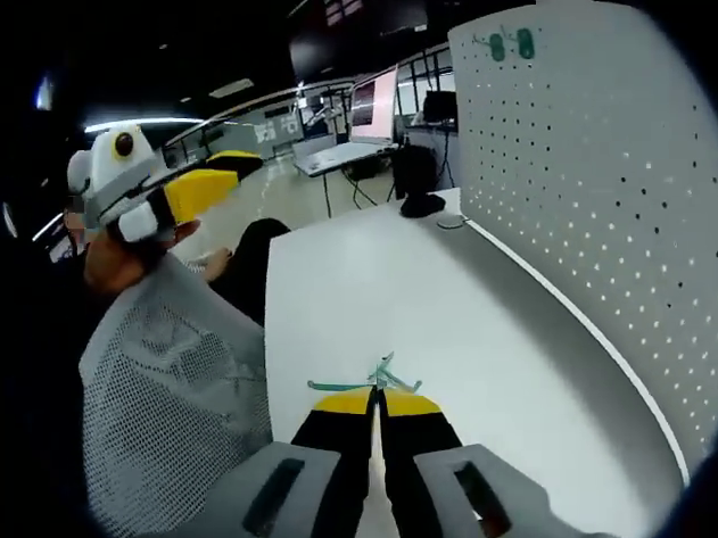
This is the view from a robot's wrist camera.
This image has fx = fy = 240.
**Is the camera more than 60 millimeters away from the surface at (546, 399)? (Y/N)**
Y

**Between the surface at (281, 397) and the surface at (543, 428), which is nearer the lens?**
the surface at (543, 428)

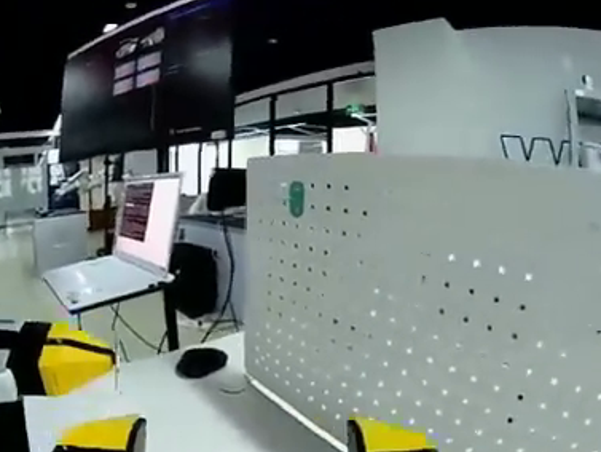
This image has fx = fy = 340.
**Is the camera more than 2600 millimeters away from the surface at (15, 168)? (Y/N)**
Y

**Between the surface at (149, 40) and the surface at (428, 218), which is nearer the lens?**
the surface at (428, 218)

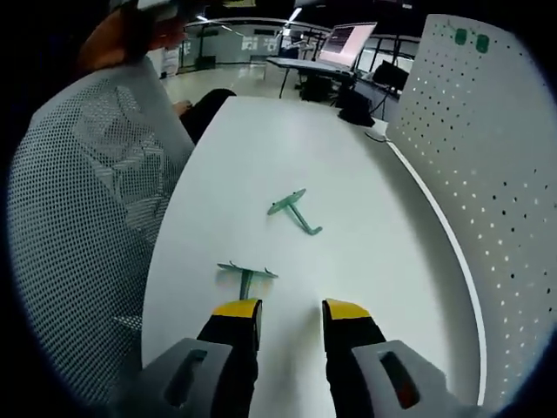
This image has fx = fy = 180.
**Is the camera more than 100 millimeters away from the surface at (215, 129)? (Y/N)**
Y

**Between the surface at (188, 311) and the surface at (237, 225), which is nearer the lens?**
the surface at (188, 311)

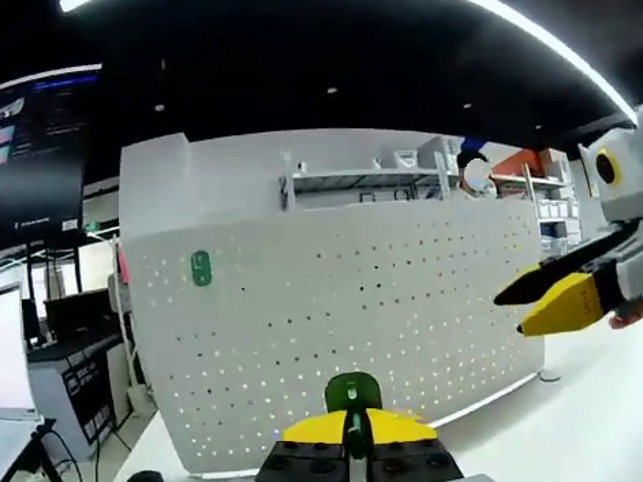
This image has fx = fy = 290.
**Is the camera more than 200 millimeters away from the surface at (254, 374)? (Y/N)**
Y

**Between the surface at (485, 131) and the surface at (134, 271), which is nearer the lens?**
the surface at (134, 271)

